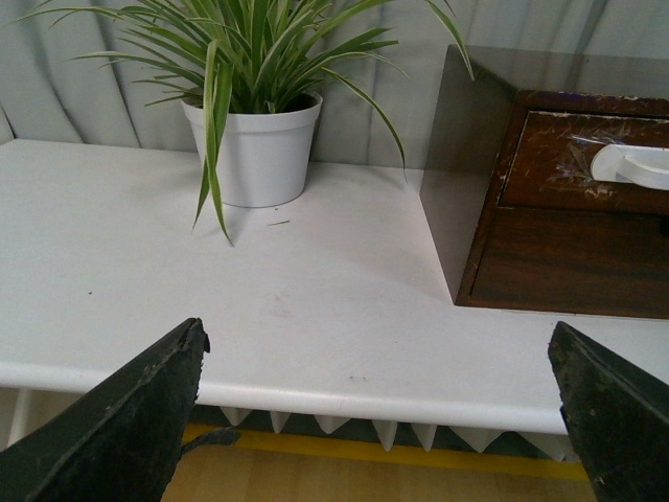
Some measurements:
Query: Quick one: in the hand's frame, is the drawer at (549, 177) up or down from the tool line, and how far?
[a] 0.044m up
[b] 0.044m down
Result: b
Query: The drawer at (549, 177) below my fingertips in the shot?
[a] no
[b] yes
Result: a
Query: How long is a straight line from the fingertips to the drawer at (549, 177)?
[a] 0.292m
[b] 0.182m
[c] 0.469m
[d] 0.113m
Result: a
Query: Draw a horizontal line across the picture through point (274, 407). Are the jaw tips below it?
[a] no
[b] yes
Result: a
